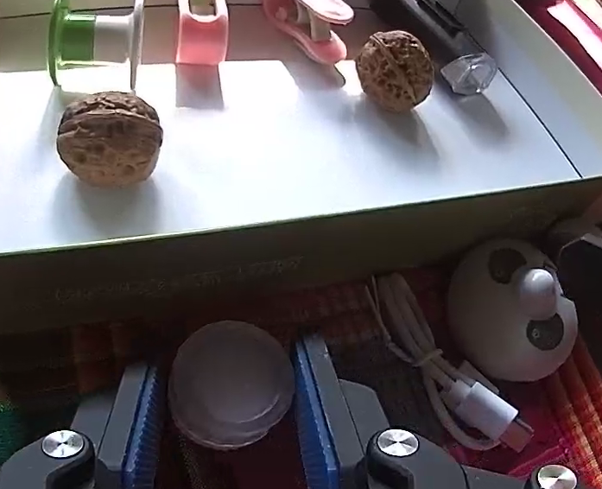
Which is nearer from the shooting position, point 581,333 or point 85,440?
point 85,440

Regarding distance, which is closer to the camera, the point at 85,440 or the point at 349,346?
the point at 85,440

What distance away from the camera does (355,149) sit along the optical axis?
0.612 ft

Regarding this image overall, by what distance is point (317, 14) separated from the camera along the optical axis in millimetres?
191

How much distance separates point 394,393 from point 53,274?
3.60 inches

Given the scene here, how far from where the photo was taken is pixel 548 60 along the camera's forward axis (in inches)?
8.74

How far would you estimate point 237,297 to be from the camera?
135 millimetres

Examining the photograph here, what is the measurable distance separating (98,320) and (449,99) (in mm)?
172

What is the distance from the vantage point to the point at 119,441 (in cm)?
7.9

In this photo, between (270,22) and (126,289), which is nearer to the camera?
(126,289)

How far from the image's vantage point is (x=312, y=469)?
8.8 centimetres

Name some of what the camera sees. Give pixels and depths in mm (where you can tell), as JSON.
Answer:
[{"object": "box", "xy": [142, 285], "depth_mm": 115}, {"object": "green spool", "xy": [98, 39], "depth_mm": 153}, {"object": "pink clip", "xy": [310, 22], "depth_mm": 198}, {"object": "ball", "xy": [513, 324], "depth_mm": 142}, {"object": "black lighter", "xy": [435, 34], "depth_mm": 217}, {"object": "white cable", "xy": [453, 389]}]

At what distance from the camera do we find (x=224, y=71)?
0.630 ft

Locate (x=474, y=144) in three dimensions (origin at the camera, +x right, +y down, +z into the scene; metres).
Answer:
(0.072, -0.040, 0.209)

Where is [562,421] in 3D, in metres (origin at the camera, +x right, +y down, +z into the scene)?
(0.084, 0.056, 0.148)

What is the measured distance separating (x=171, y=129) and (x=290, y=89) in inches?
2.05

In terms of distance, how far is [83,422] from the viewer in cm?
8.4

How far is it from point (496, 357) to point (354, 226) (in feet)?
0.20
